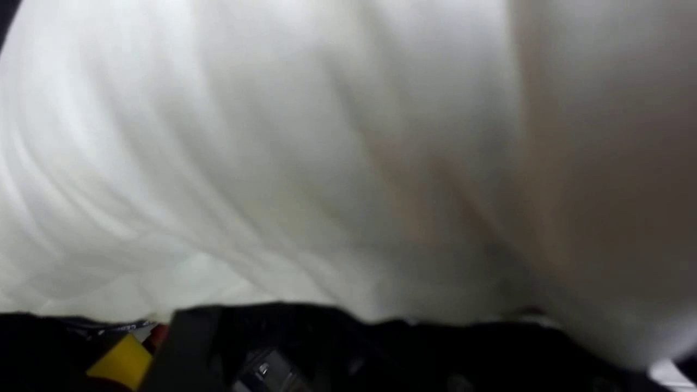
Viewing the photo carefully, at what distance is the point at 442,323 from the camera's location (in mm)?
92

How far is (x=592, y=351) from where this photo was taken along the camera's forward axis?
0.076m

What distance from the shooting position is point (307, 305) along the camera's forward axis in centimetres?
9.7
